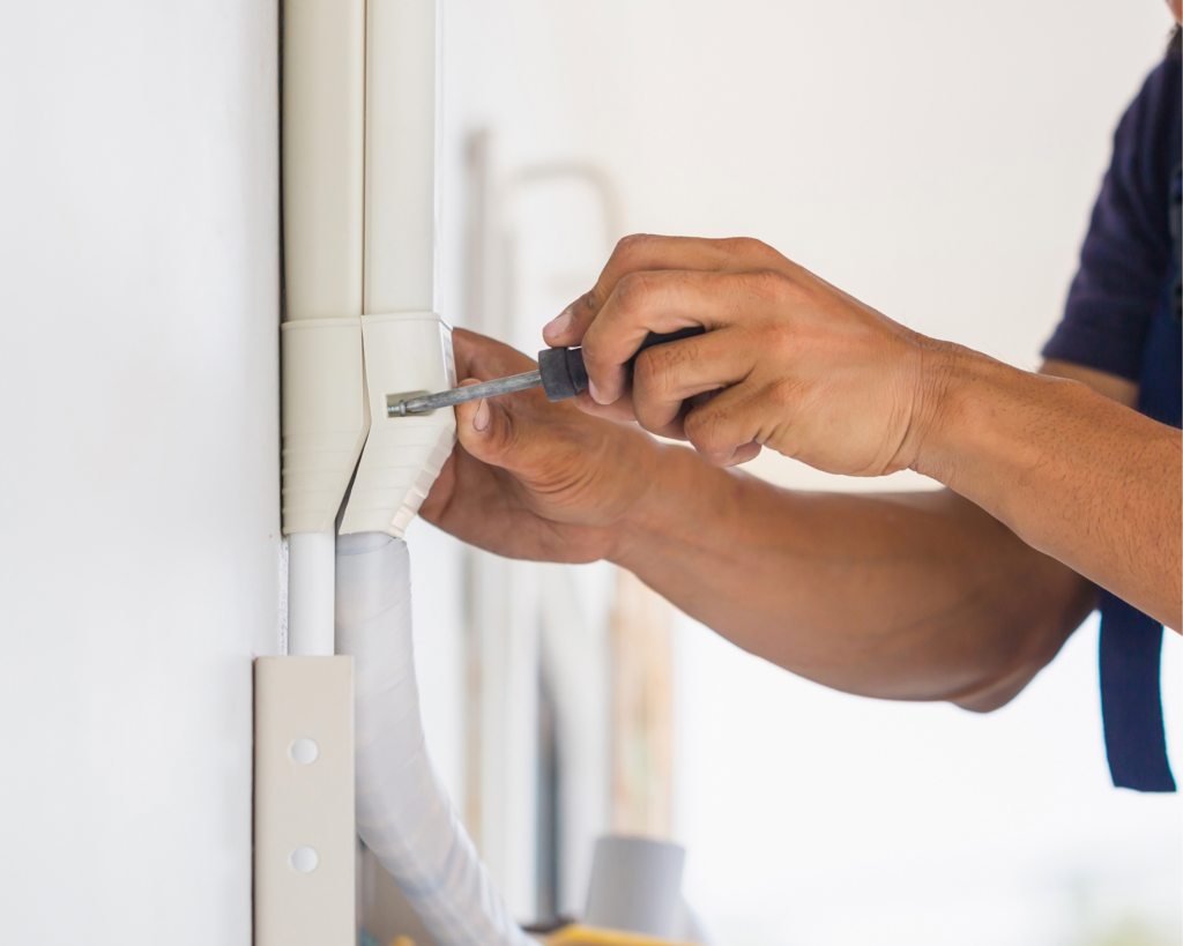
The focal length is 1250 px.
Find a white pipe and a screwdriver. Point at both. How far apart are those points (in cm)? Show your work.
White pipe: pixel (310, 594), depth ≈ 55.2 cm
Screwdriver: pixel (549, 375), depth ≈ 57.4 cm
Difference in the image plane ≈ 14.4 cm
Depth difference = 57.4 - 55.2 = 2.2 cm
Total distance = √(difference in the image plane² + depth difference²) = √(14.4² + 2.2²) = 14.6 cm
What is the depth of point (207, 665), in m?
0.484
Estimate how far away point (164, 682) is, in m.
0.452
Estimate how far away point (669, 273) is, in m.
0.542
